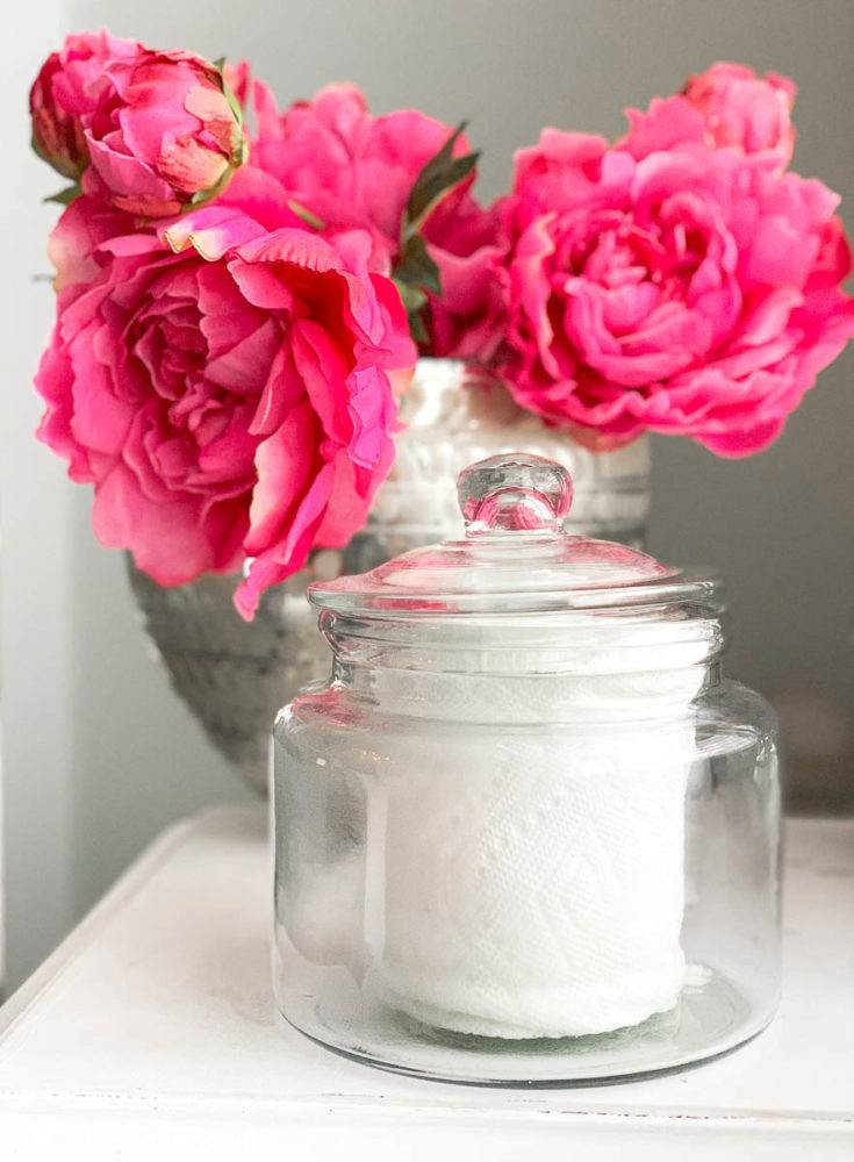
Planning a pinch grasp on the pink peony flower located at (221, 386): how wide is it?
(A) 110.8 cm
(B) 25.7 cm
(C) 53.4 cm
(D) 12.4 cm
D
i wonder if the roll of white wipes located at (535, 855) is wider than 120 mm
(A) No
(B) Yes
A
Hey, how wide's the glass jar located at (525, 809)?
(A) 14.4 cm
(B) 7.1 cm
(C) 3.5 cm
A
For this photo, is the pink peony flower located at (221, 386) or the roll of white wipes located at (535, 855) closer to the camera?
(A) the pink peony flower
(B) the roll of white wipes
B
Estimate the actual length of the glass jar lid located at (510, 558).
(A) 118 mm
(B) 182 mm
A
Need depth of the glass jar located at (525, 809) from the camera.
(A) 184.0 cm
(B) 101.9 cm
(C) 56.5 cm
C
